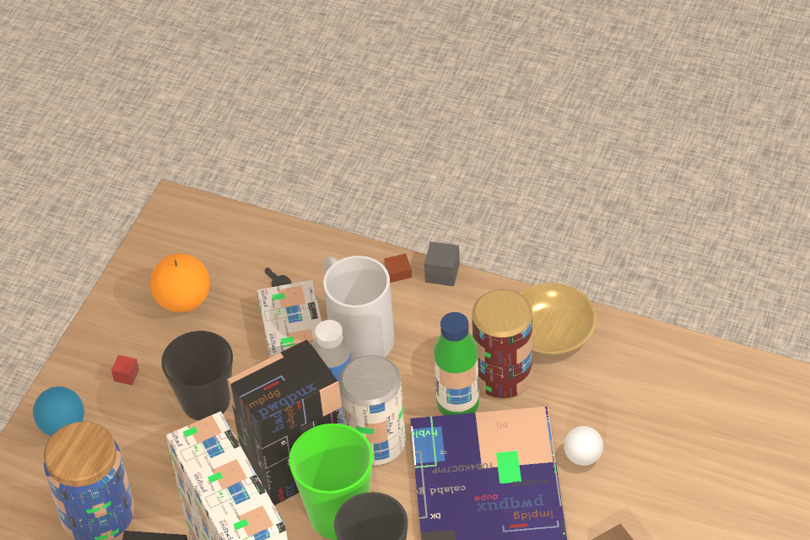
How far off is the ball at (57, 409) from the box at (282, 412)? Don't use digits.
twenty-nine centimetres
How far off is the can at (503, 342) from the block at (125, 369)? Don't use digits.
forty-four centimetres
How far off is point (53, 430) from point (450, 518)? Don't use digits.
forty-five centimetres
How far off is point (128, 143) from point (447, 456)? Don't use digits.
one hundred forty-seven centimetres
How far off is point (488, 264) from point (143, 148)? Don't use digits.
sixty-five centimetres
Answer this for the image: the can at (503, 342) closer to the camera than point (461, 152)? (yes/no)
yes
